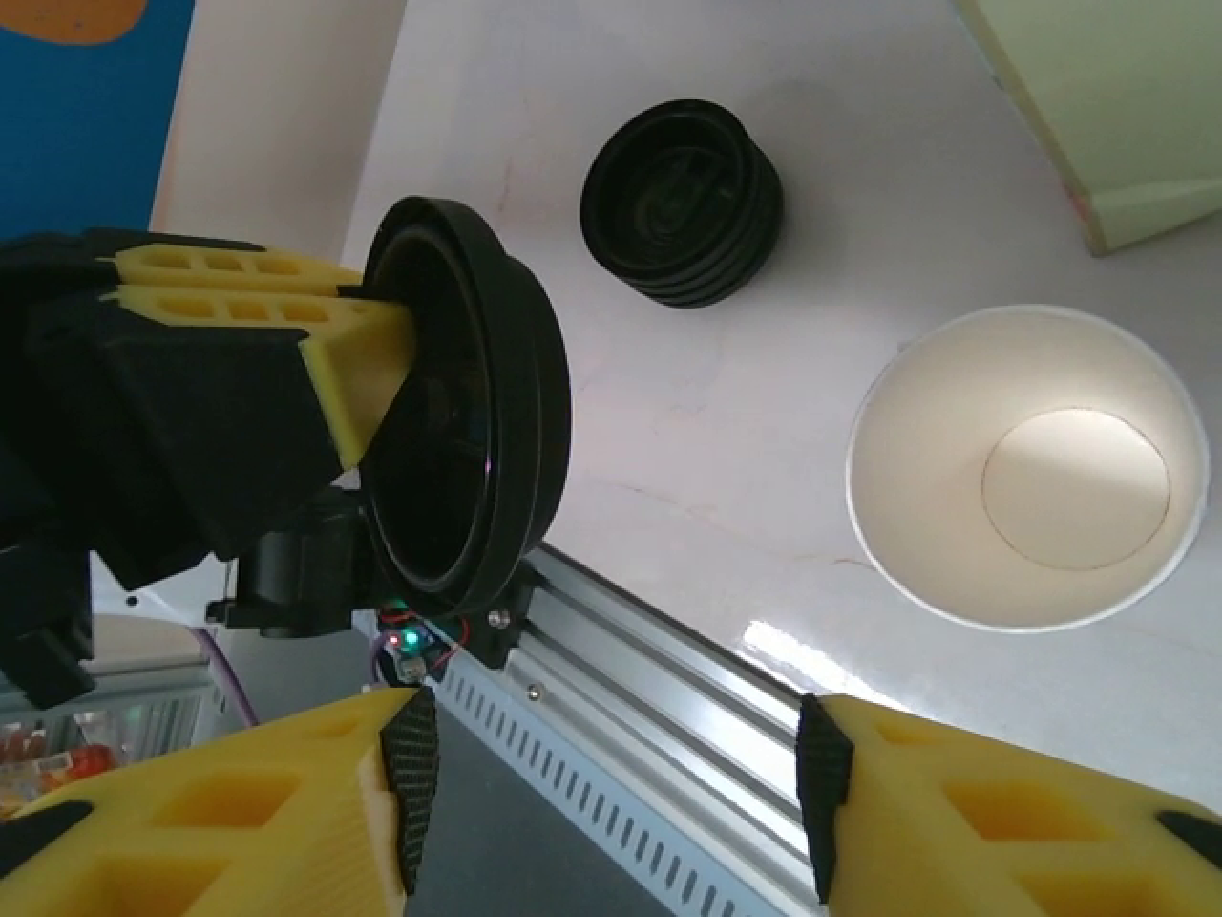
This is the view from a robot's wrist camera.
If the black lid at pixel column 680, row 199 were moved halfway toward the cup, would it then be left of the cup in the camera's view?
yes
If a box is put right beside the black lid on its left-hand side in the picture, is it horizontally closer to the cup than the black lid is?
no
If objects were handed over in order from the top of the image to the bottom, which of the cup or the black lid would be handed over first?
the black lid
